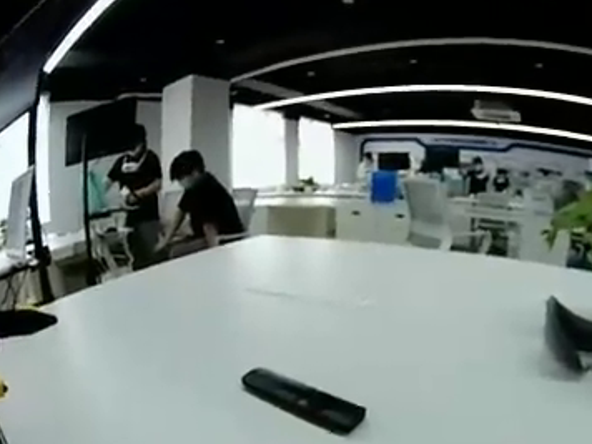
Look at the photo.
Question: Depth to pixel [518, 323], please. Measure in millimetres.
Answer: About 484 mm from the camera.

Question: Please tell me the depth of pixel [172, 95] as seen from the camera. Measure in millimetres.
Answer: 3888 mm, roughly.

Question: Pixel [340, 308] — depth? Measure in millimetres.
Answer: It's 601 mm away.

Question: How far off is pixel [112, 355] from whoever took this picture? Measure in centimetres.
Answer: It's about 45.5 cm away.

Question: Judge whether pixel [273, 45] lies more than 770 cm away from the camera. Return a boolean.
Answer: False

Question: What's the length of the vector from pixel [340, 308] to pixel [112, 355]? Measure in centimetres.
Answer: Looks like 39.5 cm.

